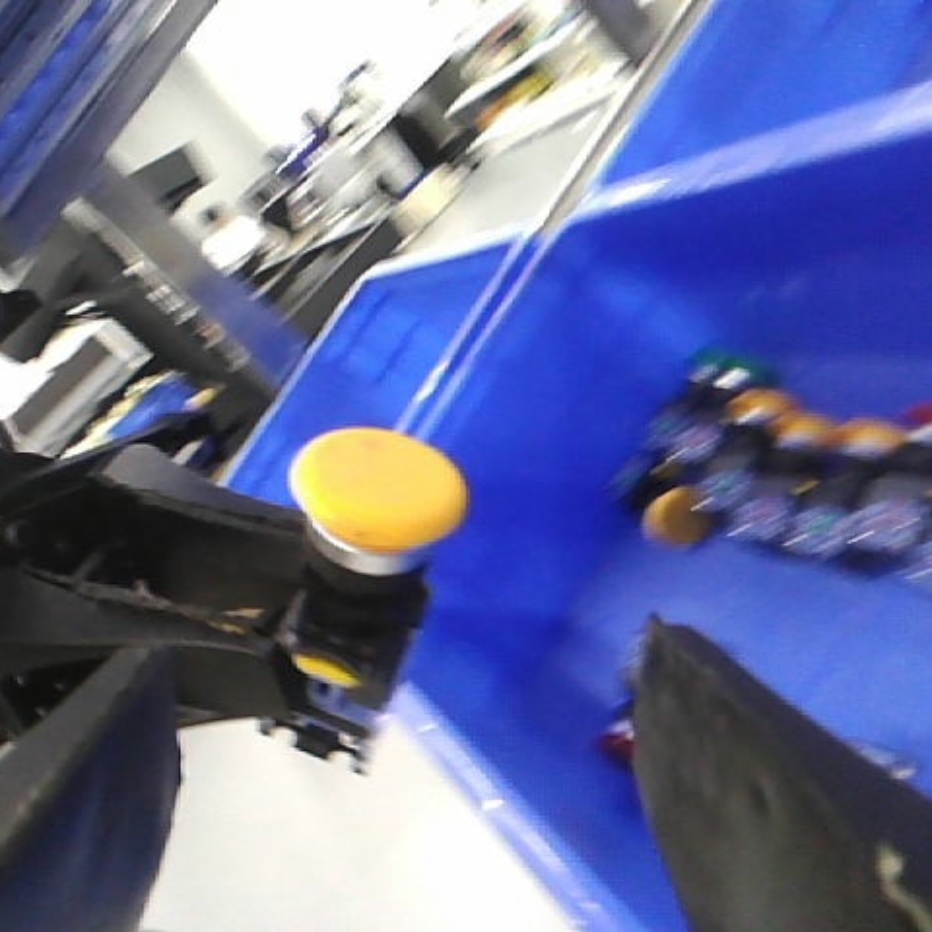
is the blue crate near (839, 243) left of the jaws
no
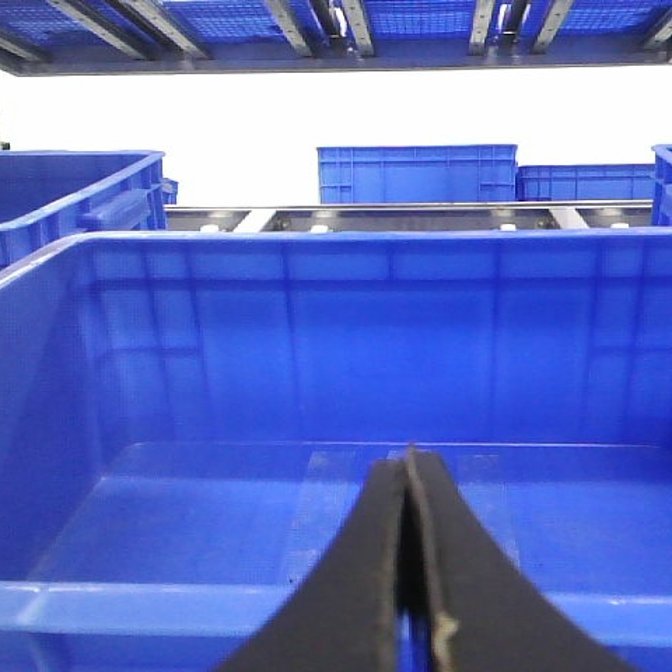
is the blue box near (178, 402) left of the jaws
yes
